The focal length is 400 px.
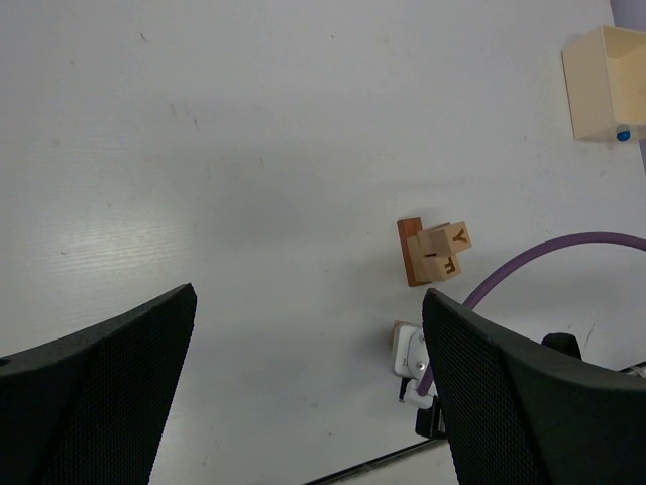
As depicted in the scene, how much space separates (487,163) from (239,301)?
1.389 feet

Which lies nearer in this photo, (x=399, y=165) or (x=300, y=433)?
(x=300, y=433)

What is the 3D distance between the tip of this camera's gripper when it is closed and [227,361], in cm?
32.8

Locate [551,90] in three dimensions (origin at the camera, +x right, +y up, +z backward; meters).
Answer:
(0.395, 0.265, -0.670)

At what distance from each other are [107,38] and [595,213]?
0.770m

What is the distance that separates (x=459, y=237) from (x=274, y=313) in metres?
0.229

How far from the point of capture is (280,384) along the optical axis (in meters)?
0.458

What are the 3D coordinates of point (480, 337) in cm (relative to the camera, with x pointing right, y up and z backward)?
(3.8, -2.2, -9.3)

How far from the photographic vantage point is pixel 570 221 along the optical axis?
0.652 metres

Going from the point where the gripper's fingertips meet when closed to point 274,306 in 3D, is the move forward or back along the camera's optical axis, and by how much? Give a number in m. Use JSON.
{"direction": "forward", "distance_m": 0.316}

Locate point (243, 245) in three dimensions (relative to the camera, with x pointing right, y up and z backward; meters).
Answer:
(-0.091, 0.000, -0.461)

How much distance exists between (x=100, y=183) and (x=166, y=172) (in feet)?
0.221

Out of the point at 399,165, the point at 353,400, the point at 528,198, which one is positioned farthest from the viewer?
the point at 528,198

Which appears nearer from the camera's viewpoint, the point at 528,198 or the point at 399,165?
the point at 399,165

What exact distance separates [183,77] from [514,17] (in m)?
0.559

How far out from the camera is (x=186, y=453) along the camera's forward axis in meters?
0.416

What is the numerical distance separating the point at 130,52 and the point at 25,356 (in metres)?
0.463

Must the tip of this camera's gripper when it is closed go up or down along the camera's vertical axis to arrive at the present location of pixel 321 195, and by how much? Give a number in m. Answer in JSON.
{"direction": "up", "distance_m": 0.080}

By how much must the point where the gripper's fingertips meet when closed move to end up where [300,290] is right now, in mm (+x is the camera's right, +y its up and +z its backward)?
(-20, -37, -329)

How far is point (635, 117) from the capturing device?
0.712m

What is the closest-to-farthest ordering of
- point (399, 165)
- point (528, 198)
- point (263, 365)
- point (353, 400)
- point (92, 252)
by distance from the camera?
point (92, 252)
point (263, 365)
point (353, 400)
point (399, 165)
point (528, 198)

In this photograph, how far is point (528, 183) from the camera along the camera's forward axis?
2.058ft

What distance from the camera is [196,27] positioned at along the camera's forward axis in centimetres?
47.0

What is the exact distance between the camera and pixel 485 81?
619 mm

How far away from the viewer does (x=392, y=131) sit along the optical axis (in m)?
0.549

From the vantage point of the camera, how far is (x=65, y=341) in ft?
0.286

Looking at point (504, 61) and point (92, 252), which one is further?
point (504, 61)
